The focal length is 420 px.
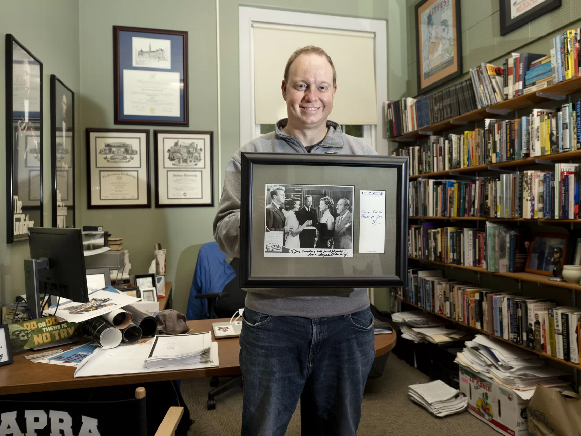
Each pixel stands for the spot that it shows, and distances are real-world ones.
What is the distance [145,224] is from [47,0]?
166 centimetres

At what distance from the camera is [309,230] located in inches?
40.7

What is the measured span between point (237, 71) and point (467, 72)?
6.00ft

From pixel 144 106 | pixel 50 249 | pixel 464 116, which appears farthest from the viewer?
pixel 144 106

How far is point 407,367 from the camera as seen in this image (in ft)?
10.4

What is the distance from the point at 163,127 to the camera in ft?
11.3

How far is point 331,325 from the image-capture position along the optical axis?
104cm

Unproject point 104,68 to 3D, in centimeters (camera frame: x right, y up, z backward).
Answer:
(-149, 120, -331)

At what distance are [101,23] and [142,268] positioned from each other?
199 centimetres

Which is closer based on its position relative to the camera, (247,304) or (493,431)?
(247,304)

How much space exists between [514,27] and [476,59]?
14.8 inches

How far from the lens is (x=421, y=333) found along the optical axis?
308 centimetres

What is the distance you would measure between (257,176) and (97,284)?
1557mm

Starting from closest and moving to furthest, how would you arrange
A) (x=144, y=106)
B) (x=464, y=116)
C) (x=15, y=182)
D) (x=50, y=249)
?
(x=50, y=249) < (x=15, y=182) < (x=464, y=116) < (x=144, y=106)

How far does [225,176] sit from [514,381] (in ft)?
6.76

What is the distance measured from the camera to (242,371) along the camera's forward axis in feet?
3.55

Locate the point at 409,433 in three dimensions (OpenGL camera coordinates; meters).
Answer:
(0.64, -1.16, -2.27)

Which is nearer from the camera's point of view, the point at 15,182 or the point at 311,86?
the point at 311,86

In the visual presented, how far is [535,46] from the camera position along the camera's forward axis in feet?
8.41

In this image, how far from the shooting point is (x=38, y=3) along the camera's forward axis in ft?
7.79

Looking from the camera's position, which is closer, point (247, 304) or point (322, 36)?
point (247, 304)

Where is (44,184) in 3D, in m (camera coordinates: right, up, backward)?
(-1.44, 0.20, -2.41)

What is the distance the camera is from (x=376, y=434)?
2.26 metres
